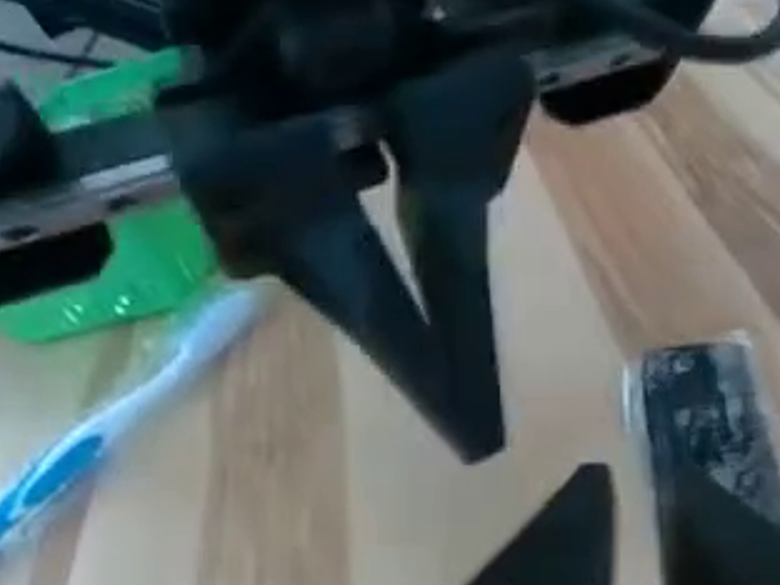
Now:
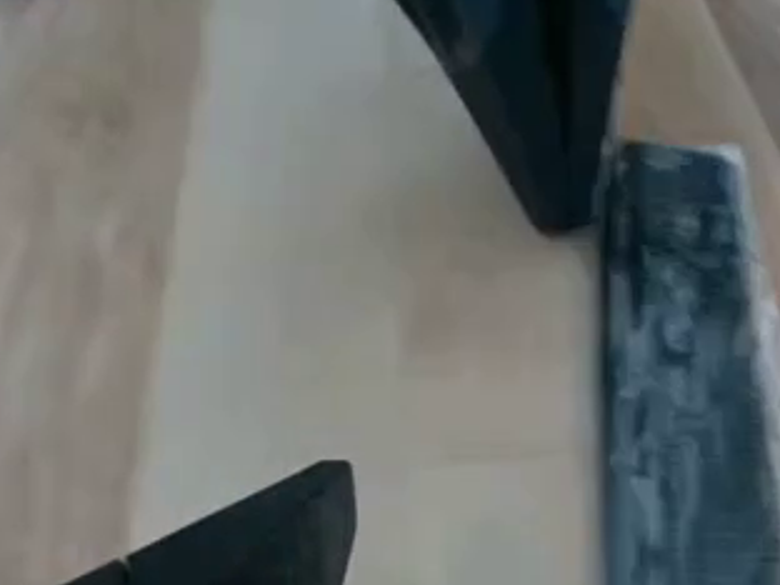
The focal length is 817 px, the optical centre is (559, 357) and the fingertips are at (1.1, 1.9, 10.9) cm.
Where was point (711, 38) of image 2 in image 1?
[706, 237]
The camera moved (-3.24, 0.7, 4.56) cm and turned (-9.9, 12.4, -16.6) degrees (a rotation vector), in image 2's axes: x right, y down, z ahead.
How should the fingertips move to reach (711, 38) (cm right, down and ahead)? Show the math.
Same point in image 1: (706, 237)
Lens distortion: small
With the camera's turn undone = (706, 237) rotated by (9.9, -12.4, 16.6) degrees = (581, 116)
Parallax in x = 581 - 711 = -130 px
Pixels from centre = 581 - 559 = 22 px
Depth = (focal length * move right - pixels from centre * move ahead) / parallax = (817 * (-3.24) - 22 * 4.56) / (-130) = (-2647.08 - 100.32) / (-130) = -2747.4 / (-130) = 21.1 cm
Right of the camera = (x - centre x) * depth / focal length = (711 - 559) * 21.1 / 817 = 3.9 cm
Down from the camera = (y - centre y) * depth / focal length = (38 - 357) * 21.1 / 817 = -8.2 cm
Offset = (right, down, depth) - fingertips = (3.9, -8.2, 21.1) - (1.1, 1.9, 10.9) = (2.8, -10.1, 10.2) cm
Would the fingertips close on that exact spot? no
